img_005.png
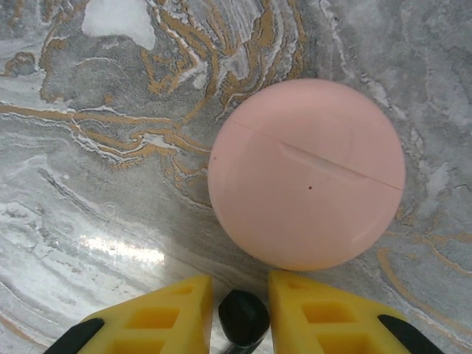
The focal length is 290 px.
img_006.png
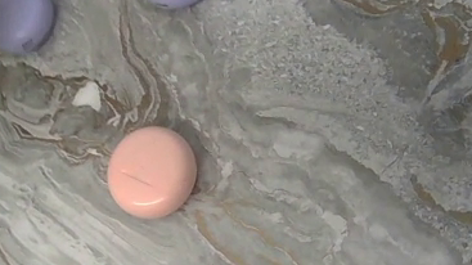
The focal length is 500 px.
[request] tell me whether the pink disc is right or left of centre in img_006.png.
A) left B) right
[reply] A) left
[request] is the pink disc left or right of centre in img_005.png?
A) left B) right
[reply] B) right
